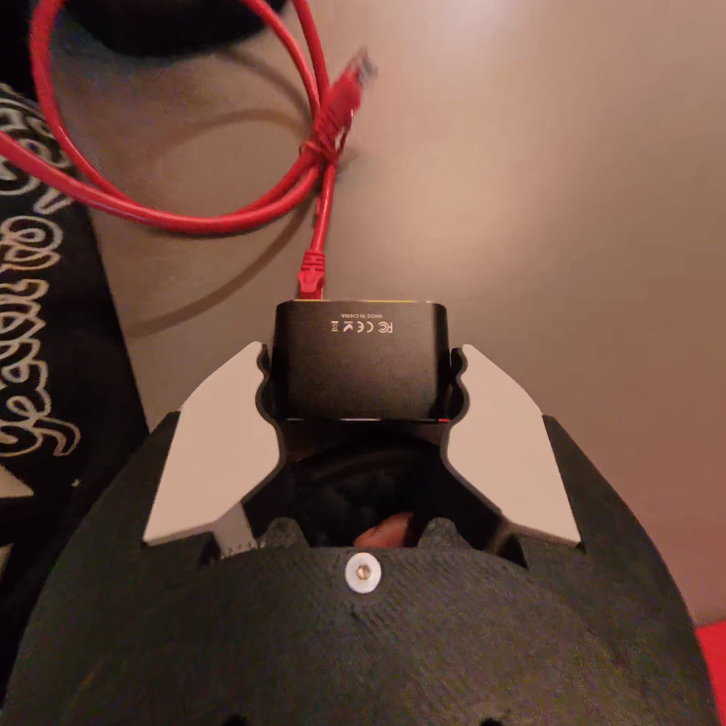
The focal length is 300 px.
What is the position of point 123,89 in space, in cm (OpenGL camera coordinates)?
(-13.1, 15.0, -16.7)

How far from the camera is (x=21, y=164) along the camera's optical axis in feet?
0.342

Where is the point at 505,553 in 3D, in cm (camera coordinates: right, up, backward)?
(2.9, -3.9, -6.2)

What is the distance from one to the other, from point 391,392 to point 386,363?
0.012 m

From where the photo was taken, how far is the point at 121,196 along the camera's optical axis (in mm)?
154

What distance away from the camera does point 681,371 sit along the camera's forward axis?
0.519 ft

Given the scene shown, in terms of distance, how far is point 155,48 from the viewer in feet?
0.542

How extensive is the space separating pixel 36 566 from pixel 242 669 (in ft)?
0.591

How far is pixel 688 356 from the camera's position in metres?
0.160

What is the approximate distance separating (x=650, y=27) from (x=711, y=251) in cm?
14.6

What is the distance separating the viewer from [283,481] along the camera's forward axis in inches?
2.89

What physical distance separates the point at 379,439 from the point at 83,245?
0.171m

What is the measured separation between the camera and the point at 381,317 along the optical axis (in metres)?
0.126

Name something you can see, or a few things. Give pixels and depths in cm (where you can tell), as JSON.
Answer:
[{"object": "black switch", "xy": [359, 365], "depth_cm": 12.2}, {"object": "red ethernet cord", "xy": [320, 220]}, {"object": "beige table", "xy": [550, 196], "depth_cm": 16.9}]

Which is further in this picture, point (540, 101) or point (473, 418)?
point (540, 101)

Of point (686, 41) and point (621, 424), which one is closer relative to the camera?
point (621, 424)

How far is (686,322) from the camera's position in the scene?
162mm

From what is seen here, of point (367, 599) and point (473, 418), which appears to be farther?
point (473, 418)
